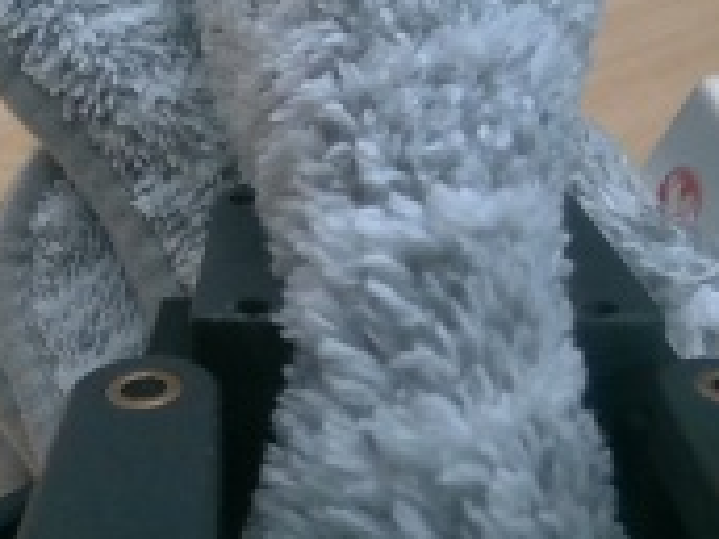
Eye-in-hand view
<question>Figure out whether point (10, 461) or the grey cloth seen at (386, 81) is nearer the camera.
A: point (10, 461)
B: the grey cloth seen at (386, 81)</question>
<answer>B</answer>
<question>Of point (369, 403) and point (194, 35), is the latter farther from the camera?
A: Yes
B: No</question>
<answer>A</answer>
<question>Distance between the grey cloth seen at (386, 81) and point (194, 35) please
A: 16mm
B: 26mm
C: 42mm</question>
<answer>C</answer>
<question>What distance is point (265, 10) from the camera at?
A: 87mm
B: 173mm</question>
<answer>A</answer>
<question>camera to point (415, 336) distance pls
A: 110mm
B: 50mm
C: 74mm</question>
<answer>C</answer>
